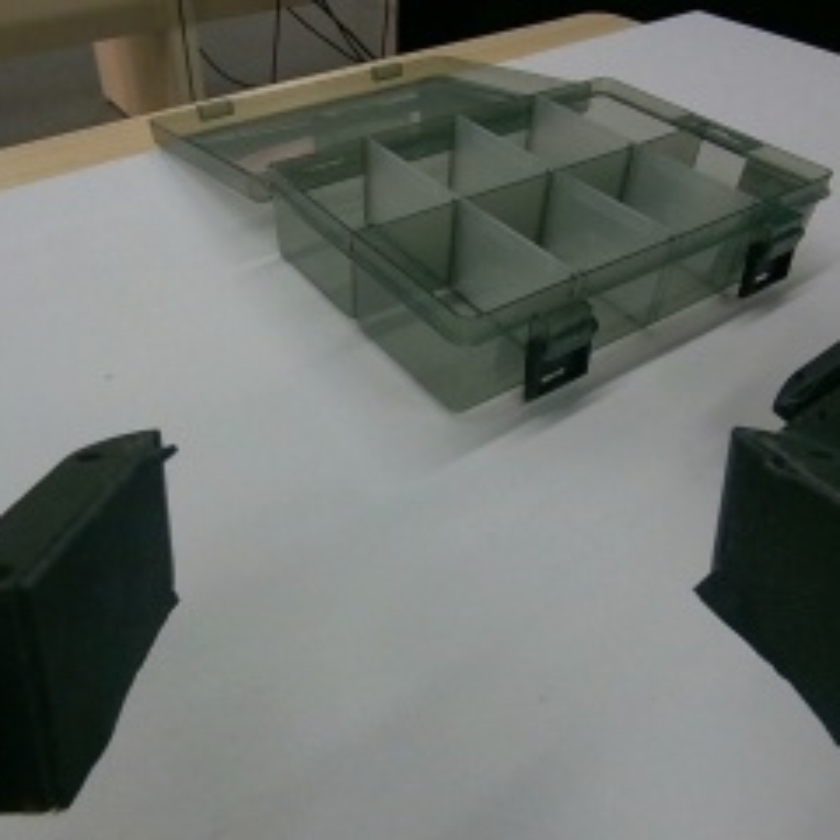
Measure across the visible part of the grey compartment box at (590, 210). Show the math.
Physical span ≈ 22.5 cm
Edges: (288, 258), (828, 173)
Span in pixels = √((828 − 288)² + (258 − 173)²) = 547 px
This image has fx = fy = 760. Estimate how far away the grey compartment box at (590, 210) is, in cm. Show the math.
Distance = focal length × physical span / span in pixels = 760 × 22.5 / 547 = 31.3 cm
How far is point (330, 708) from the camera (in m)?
0.184
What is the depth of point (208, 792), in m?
0.168
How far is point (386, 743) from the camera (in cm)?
17.8
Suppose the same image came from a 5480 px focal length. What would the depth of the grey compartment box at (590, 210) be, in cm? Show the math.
Distance = focal length × physical span / span in pixels = 5480 × 22.5 / 547 = 225.4 cm
